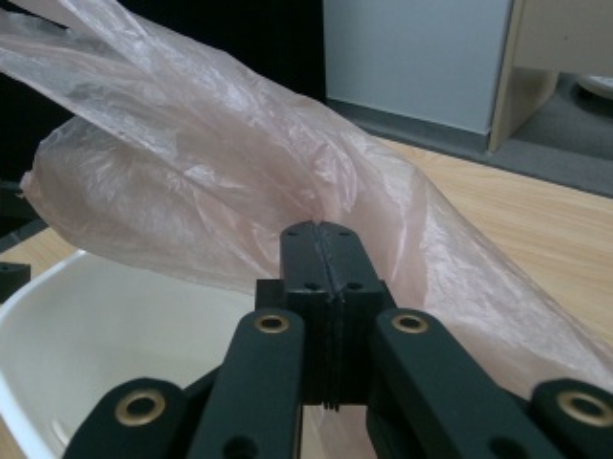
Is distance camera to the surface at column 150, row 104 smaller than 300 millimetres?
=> Yes
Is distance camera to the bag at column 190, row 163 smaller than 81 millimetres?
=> No
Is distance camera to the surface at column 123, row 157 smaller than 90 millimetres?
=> No
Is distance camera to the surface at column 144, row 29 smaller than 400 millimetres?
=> Yes
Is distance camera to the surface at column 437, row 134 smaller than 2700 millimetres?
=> Yes
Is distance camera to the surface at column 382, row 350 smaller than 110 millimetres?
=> Yes
